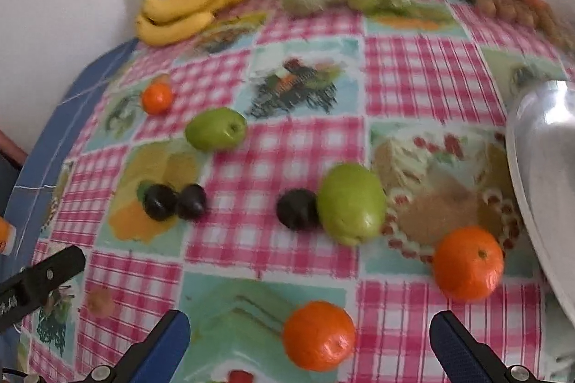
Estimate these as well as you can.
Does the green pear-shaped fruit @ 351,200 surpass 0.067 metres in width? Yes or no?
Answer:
No
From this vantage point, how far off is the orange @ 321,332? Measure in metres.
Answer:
About 0.13 metres
